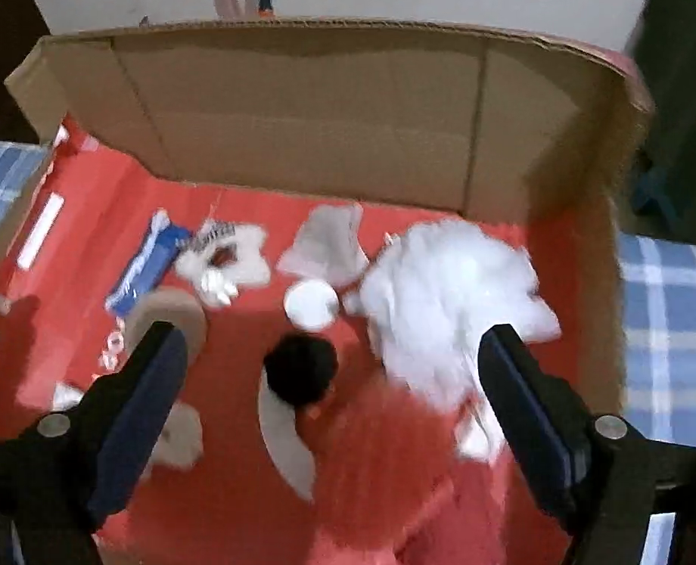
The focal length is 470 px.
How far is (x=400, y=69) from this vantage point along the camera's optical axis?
21.0cm

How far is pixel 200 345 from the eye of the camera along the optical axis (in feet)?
0.87

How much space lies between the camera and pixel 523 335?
0.22m

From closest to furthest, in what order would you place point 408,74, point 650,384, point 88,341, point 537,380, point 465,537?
point 537,380 → point 465,537 → point 408,74 → point 650,384 → point 88,341

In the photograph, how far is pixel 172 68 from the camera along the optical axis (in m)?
0.24

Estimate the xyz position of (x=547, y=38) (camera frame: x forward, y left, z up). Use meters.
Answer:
(0.174, -0.091, 0.105)

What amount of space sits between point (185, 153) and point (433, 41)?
0.19m

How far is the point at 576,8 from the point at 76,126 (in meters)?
1.08

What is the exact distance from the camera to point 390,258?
0.777ft

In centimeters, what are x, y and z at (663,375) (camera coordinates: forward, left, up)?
(23.8, -19.4, -6.6)

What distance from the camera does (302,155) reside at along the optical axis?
0.932 feet

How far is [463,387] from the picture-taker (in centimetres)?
22.4

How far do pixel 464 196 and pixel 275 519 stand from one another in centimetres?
21.8

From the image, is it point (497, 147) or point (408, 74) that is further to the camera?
point (497, 147)

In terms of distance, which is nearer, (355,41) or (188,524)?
(355,41)

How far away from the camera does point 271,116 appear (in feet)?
0.85

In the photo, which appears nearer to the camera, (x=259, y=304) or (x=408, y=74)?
(x=408, y=74)

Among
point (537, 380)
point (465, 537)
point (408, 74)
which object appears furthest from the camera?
point (408, 74)

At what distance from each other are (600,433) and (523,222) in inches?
9.28

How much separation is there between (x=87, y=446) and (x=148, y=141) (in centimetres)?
28.2

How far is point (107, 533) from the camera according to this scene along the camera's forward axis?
0.691 feet

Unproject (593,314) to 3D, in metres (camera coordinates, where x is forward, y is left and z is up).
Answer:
(0.209, -0.121, -0.020)

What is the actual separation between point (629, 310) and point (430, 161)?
0.530ft
